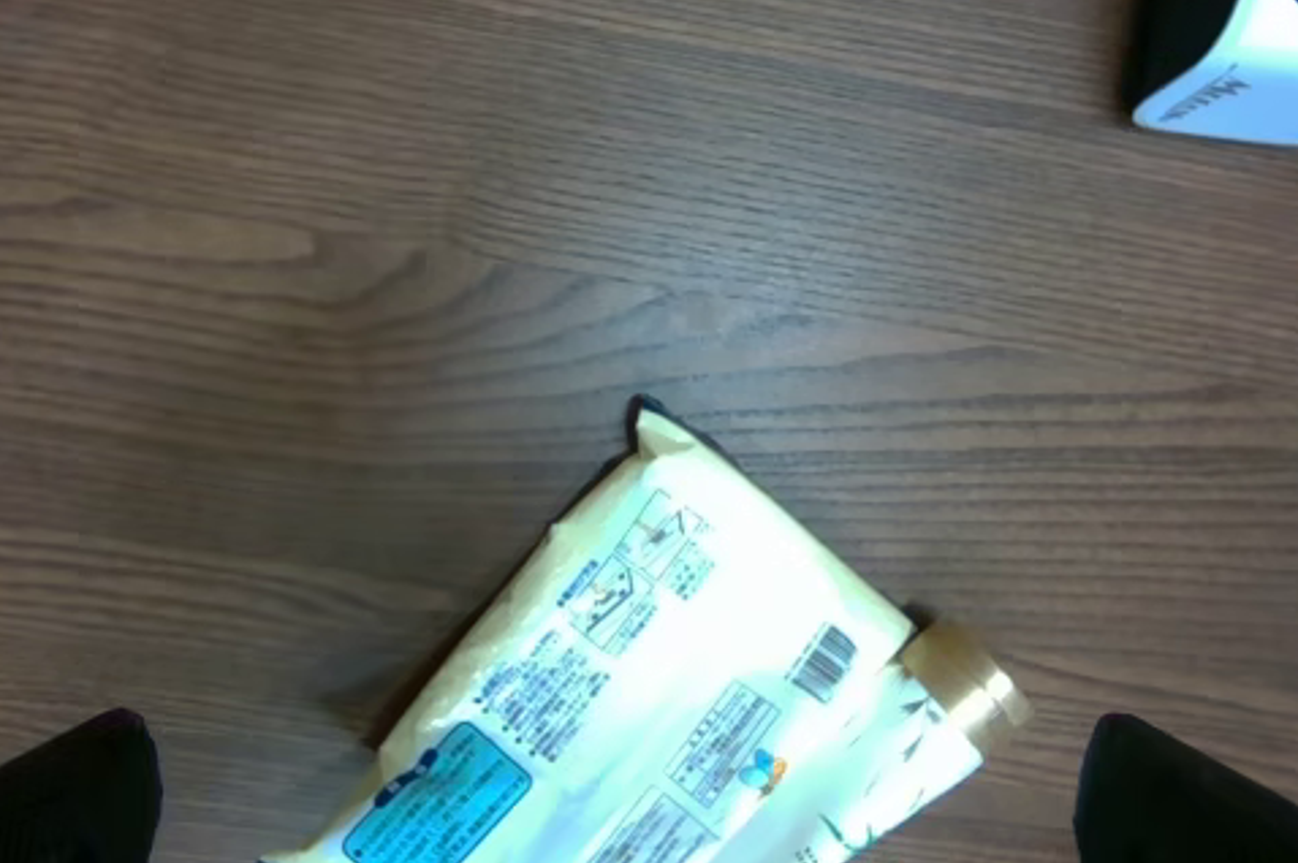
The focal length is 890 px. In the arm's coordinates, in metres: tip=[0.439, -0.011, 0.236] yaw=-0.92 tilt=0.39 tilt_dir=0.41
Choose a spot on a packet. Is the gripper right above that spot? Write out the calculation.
Packet: pixel (693, 717)
Where the gripper would land: (538, 491)
Offset right in the image ≈ 0.054 m
Offset up in the image ≈ -0.076 m
Image right, in the arm's axes = (cos(yaw), sin(yaw)) = (cos(-0.92), sin(-0.92)) = (0.606, -0.796)
Image up, in the arm's axes = (-sin(yaw), cos(yaw)) = (0.796, 0.606)
Move = offset right × image right + offset up × image up = 0.054 × (0.606, -0.796) + (-0.076) × (0.796, 0.606) = (-0.028, -0.089) m
Target = tip + move = (0.439, -0.011) + (-0.028, -0.089) = (0.411, -0.100) m
Length of the move = √((-0.028)² + (-0.089)²) = 0.093 m
Lined up (within 0.02 m)? 0.093 ≥ 0.02, so no
